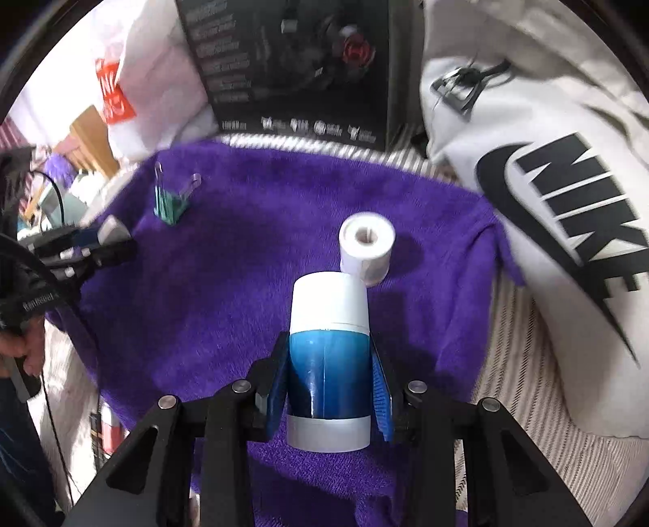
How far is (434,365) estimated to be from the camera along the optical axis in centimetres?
11.6

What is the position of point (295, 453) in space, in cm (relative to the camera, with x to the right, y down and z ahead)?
(-1.8, 9.2, 10.4)

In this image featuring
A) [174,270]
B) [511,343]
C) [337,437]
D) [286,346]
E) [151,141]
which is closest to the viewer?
[337,437]

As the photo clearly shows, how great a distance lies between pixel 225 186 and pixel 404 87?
175mm

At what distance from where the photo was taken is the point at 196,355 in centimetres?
13.3

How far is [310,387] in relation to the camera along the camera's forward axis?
3.35 inches

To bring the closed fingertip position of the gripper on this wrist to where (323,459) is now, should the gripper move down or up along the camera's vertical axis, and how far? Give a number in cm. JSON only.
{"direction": "down", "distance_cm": 5.7}

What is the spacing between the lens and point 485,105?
0.101 metres

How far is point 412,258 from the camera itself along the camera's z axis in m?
0.147

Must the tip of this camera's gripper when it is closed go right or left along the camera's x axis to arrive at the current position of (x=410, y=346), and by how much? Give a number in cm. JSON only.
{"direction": "right", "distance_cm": 4.1}

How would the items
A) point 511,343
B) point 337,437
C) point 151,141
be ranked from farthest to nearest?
point 151,141, point 511,343, point 337,437

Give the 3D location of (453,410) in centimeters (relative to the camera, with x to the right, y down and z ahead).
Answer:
(4.0, 4.4, 6.5)

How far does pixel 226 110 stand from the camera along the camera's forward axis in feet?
0.728

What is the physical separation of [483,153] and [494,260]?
0.064m

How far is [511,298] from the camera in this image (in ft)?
0.443

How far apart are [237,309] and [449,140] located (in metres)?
0.183

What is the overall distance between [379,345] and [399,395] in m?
0.030

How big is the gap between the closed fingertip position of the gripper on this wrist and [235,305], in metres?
0.065

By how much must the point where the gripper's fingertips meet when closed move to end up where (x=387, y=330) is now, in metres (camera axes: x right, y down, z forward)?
(0.030, -0.007, 0.002)

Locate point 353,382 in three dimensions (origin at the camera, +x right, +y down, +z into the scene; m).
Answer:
(0.008, 0.039, 0.086)

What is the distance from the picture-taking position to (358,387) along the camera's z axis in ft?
0.284

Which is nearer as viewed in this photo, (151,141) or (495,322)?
(495,322)

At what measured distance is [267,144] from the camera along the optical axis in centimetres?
23.4

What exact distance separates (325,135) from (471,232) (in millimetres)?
166

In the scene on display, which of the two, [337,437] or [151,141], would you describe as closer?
[337,437]

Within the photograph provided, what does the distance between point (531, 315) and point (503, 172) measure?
0.314 feet
